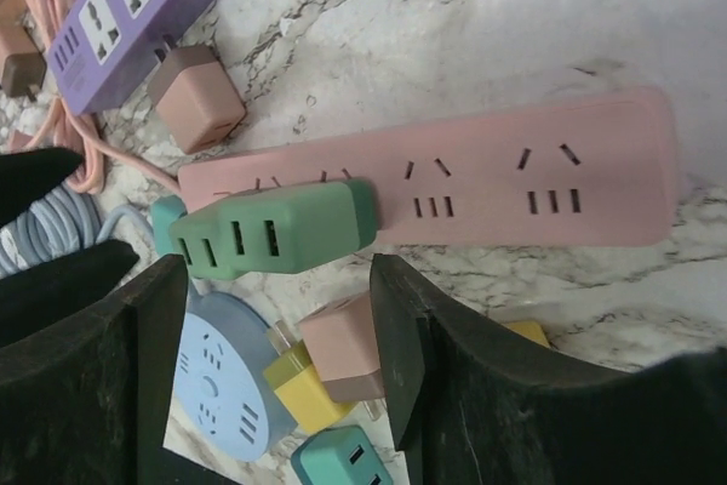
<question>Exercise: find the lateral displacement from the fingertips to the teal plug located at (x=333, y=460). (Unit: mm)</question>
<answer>Should be 23 millimeters to the right.</answer>
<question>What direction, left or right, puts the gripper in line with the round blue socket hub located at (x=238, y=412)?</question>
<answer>Confirmed: left.</answer>
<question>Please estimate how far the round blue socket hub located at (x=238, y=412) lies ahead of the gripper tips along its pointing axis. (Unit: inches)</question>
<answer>Looks like 1.0 inches.</answer>
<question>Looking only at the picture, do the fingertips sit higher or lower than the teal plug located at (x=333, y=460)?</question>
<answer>The fingertips are higher in the picture.</answer>
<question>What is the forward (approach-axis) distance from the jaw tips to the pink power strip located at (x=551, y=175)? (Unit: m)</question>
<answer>That'd be 0.025 meters.</answer>
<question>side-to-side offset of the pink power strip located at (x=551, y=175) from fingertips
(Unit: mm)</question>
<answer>Estimate: 83 millimeters to the right.</answer>
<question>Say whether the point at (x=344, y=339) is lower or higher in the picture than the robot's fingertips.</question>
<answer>In the picture, the point at (x=344, y=339) appears lower than the robot's fingertips.</answer>
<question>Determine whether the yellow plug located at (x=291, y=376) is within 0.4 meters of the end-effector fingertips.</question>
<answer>yes</answer>
